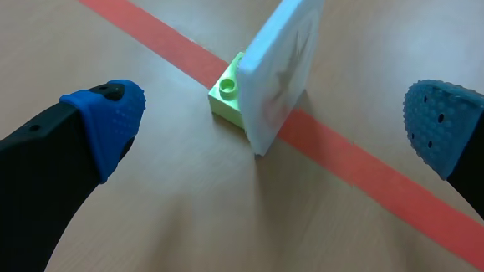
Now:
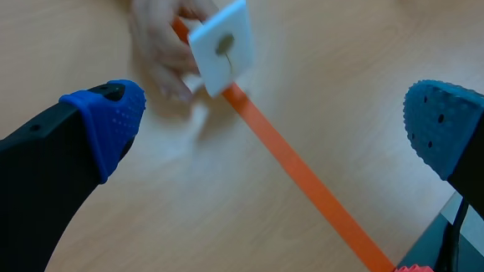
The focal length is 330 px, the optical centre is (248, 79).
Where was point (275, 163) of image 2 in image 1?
[378, 213]
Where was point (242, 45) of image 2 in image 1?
moved
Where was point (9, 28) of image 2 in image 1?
out of view
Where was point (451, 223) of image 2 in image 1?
out of view
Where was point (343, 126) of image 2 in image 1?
hidden
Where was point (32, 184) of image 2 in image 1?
on the gripper
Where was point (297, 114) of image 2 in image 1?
[377, 102]
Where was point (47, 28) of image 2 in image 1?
out of view
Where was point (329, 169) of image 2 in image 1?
hidden
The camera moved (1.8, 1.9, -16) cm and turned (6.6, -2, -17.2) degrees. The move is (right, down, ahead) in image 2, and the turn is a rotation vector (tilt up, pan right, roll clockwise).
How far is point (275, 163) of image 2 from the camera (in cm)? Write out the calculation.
Same point in image 1: (378, 213)
Lens distortion: small
With the camera's turn undone = (378, 213) rotated by (-6.6, 2, 17.2) degrees = (345, 299)
Shift in y = 299 - 163 = 136 px
Pixels from centre = 299 - 79 = 220 px
Depth = (focal length × move down - pixels from centre × move ahead) / shift = (330 × 1.9 - 220 × (-16)) / 136 = (627 - (-3520)) / 136 = 4147 / 136 = 30.5 cm
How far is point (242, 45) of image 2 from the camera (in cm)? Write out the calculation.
Same point in image 1: it moved, so can't triangulate
Depth by eye ≈ 29.4 cm
